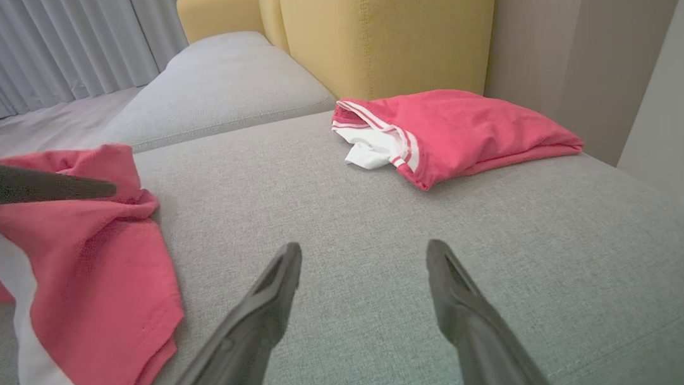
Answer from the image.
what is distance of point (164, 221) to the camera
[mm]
Approximately 280 mm.
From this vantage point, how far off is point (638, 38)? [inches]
Approximately 22.3 in.
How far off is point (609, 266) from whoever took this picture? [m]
Approximately 0.201 m.
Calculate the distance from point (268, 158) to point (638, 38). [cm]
Approximately 72.1 cm.
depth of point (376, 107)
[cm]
Approximately 36.7 cm.
